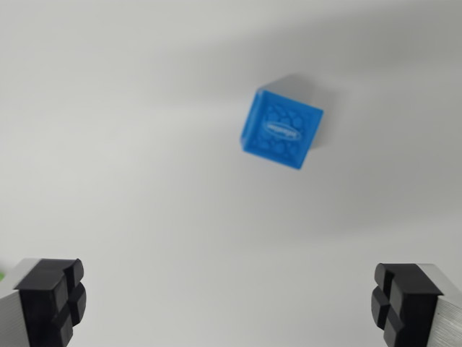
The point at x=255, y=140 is 5 cm above the table.
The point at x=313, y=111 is 5 cm above the table.
